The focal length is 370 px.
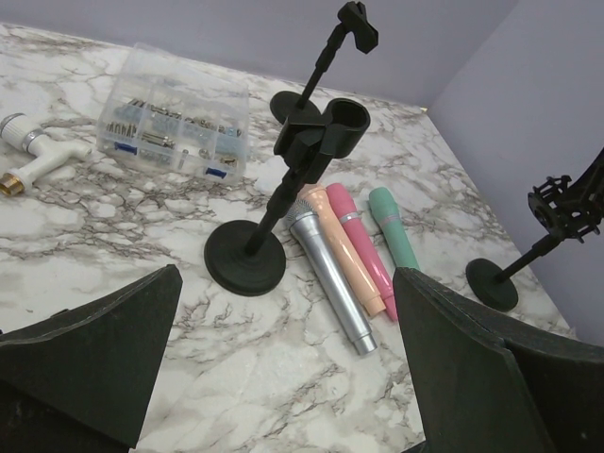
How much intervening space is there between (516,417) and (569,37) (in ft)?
3.179

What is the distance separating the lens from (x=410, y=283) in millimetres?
128

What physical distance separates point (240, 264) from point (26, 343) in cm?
39.6

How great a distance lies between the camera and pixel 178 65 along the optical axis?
26.10 inches

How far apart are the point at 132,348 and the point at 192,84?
637 mm

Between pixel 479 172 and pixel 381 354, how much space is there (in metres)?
0.638

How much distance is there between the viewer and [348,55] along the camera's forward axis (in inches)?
32.07

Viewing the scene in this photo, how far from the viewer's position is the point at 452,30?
0.849 m

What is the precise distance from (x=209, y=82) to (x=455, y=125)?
2.171 ft

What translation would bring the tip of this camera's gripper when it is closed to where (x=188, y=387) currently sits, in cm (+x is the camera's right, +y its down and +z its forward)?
(-11.3, 14.2, 22.8)

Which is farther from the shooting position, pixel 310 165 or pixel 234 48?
pixel 234 48

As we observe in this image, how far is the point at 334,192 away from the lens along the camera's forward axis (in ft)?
1.956

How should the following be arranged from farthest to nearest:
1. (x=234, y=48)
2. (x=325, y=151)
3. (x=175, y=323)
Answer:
(x=234, y=48), (x=175, y=323), (x=325, y=151)

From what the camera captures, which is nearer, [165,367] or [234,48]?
[165,367]

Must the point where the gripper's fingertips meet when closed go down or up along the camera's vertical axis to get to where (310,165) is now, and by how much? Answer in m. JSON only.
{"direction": "up", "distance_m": 0.076}

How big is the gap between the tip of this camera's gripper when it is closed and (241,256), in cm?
33.5

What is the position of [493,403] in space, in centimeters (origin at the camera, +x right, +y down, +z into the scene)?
(3.8, 3.5, 7.4)

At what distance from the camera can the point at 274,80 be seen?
77.9 centimetres

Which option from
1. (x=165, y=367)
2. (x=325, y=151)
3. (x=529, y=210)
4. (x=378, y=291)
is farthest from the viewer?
(x=529, y=210)

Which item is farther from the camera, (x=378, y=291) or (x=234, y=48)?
(x=234, y=48)

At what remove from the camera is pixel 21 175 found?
0.400m

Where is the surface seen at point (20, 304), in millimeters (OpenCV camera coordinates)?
(-275, 71, 353)

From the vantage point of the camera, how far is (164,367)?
0.378 m

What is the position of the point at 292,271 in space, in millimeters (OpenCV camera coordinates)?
(-17, 56, 518)

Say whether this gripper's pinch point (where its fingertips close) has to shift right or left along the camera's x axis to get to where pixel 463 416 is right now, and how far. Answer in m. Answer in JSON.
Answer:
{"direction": "right", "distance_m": 0.044}

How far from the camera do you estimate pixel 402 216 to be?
0.705 meters

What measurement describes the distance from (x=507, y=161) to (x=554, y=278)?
0.288 m
